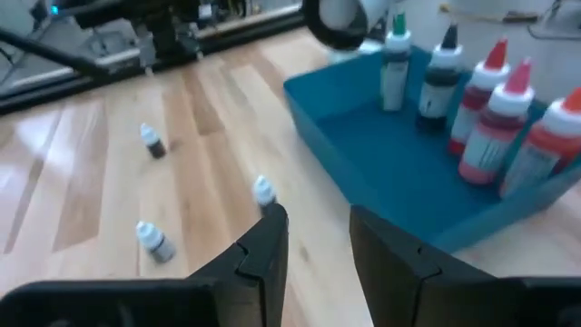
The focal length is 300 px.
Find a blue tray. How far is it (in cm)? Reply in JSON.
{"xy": [390, 166], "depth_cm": 32.9}
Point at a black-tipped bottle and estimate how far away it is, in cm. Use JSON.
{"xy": [442, 72], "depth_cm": 31.1}
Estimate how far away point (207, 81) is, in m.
0.54
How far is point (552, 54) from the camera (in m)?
2.24
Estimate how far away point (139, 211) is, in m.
0.33
